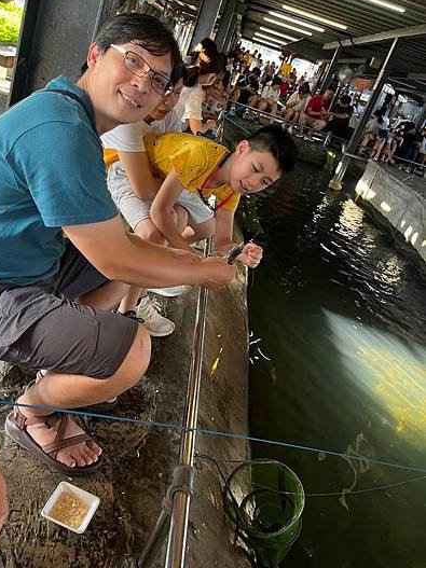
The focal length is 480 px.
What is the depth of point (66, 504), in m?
1.763
